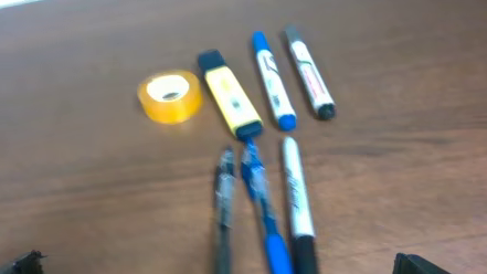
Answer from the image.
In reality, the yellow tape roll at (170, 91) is 2 inches wide.
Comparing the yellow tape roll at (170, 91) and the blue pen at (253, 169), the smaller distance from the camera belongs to the blue pen.
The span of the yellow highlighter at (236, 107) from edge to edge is 1 inch.
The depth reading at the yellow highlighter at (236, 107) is 12 inches.
